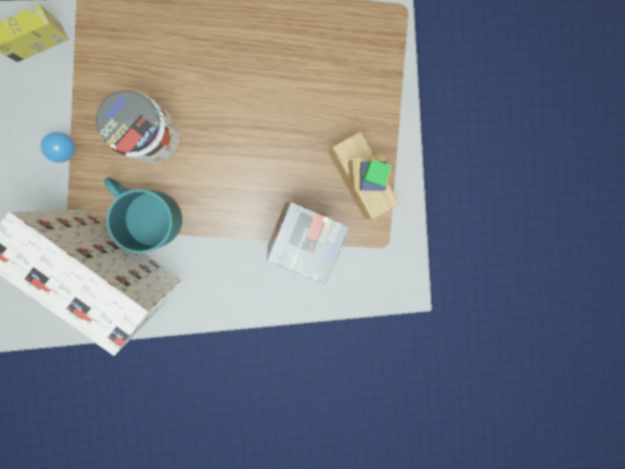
For the box near column 79, row 272 and the spot at pixel column 23, row 47, which is farther from the camera? Answer: The spot at pixel column 23, row 47
For the spot at pixel column 83, row 279 and the mug near column 141, row 217, which is farther from the camera? Answer: The mug near column 141, row 217
For the block near column 376, row 173 and the spot at pixel column 132, row 213, which is farther from the camera? Answer: The spot at pixel column 132, row 213
For the spot at pixel column 0, row 249 and the spot at pixel column 135, row 244, which is farther from the camera? Answer: The spot at pixel column 135, row 244
For the spot at pixel column 175, row 223 and the spot at pixel column 589, row 408, which is farther from the camera? Answer: The spot at pixel column 589, row 408
